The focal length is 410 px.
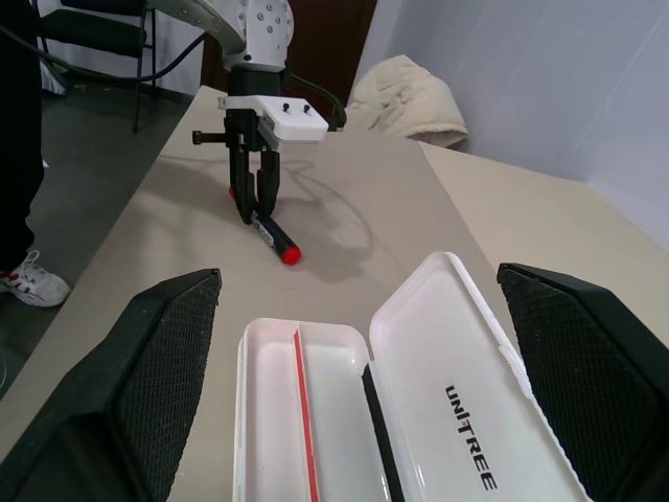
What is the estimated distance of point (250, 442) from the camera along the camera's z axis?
235mm

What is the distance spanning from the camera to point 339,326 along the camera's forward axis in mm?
302

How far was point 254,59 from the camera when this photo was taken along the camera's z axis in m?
0.340

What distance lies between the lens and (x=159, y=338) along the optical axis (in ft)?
0.223

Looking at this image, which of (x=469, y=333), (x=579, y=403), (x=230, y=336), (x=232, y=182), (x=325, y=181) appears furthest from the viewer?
(x=325, y=181)

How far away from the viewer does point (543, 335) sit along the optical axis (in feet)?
0.274

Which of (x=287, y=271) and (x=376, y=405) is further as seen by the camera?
(x=287, y=271)

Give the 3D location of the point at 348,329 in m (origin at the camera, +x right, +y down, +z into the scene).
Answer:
(0.015, 0.060, 0.303)

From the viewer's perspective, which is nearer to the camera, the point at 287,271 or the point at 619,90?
the point at 287,271

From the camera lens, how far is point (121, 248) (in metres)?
0.335

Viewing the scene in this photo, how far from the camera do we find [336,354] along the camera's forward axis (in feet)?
0.978

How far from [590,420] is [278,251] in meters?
0.313

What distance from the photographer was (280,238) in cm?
36.9

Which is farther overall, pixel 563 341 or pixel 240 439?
pixel 240 439

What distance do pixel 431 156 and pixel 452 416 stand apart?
559mm

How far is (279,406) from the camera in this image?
0.255 metres

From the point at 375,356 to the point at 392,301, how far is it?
3.9 centimetres

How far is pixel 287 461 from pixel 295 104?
0.261 m

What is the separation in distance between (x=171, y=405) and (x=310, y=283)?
289 mm

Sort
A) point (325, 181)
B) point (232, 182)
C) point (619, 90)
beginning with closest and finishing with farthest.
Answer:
1. point (232, 182)
2. point (325, 181)
3. point (619, 90)

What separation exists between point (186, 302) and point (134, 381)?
23mm

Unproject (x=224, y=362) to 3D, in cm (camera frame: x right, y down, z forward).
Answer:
(-6.9, 7.6, 27.6)

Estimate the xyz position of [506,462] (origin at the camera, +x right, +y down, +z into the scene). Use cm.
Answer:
(7.7, 9.4, 17.9)
